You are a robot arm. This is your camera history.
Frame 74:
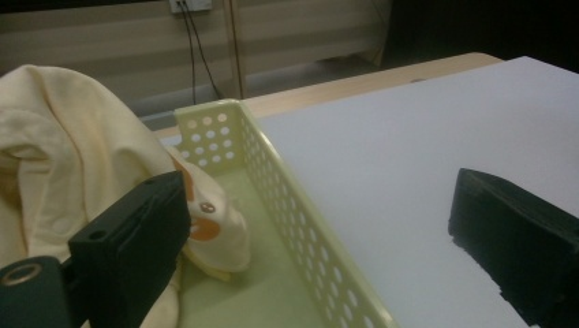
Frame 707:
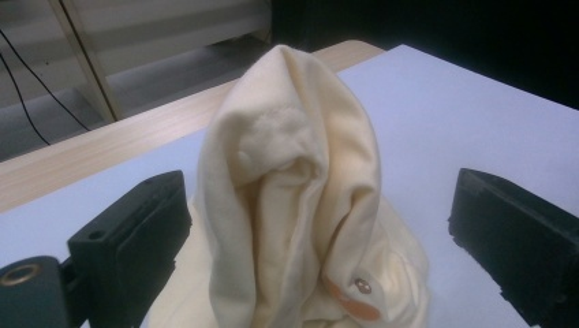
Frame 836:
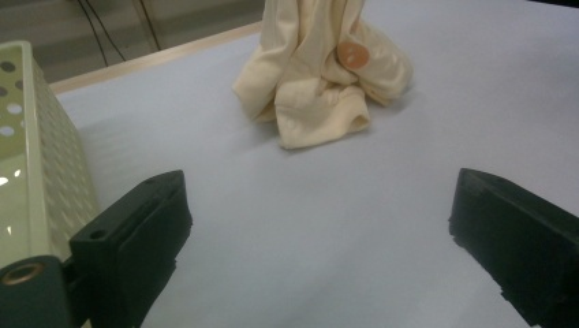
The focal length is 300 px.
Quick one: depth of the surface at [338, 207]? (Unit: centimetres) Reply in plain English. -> The surface at [338, 207] appears at a camera distance of 20 centimeters.
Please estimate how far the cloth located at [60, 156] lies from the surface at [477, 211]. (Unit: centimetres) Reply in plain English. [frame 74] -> Measured point to point, the cloth located at [60, 156] and the surface at [477, 211] are 19 centimeters apart.
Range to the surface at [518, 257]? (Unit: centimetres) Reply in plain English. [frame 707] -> The camera's distance to the surface at [518, 257] comes out to 7 centimeters.
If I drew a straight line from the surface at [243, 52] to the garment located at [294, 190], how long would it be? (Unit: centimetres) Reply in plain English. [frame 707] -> Taking depth into account, the surface at [243, 52] and the garment located at [294, 190] are 195 centimeters apart.
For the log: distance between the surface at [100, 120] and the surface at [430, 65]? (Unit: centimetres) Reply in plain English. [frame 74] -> Going straight from the surface at [100, 120] to the surface at [430, 65] covers 64 centimeters.
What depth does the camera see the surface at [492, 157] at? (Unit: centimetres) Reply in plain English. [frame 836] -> Relative to the camera, the surface at [492, 157] sits at a depth of 22 centimeters.
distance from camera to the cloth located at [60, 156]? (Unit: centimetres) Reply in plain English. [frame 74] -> The camera's distance to the cloth located at [60, 156] comes out to 16 centimeters.
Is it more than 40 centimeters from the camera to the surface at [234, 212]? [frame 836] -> No
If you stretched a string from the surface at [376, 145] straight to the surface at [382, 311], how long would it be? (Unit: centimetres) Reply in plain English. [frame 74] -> From the surface at [376, 145] to the surface at [382, 311] it is 26 centimeters.
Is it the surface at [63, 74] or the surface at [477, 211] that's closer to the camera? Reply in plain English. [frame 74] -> Of the surface at [477, 211] and the surface at [63, 74], the one nearer the lens is the surface at [477, 211].
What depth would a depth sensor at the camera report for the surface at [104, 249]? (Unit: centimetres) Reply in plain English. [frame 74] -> From the lens, the surface at [104, 249] is about 6 centimeters away.
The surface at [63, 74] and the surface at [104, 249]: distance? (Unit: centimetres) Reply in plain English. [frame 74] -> Measured in 3D, the distance from the surface at [63, 74] to the surface at [104, 249] is 16 centimeters.
